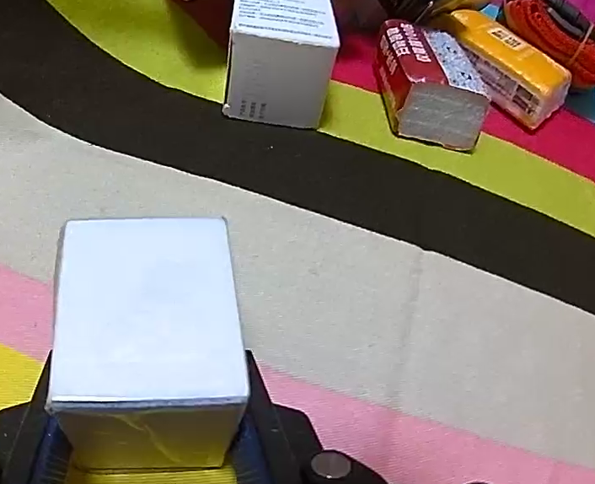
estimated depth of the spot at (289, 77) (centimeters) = 16.3
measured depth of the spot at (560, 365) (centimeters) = 14.0
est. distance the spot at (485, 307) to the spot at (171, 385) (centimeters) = 10.0
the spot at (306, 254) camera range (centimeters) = 14.4
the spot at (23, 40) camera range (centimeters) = 14.7
